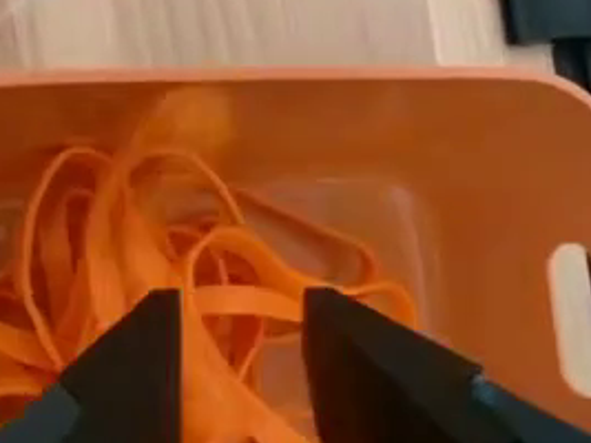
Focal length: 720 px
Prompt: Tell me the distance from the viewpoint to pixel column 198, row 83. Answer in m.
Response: Approximately 0.115 metres.

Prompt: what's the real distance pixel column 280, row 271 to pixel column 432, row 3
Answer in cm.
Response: My estimate is 10.5 centimetres.

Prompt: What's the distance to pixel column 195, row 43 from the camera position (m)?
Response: Approximately 0.180 metres.

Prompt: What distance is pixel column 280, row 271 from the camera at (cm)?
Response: It's roughly 15.4 centimetres from the lens.

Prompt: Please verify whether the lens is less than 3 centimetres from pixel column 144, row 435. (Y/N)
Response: N

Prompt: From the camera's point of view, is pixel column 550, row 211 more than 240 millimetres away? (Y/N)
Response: N

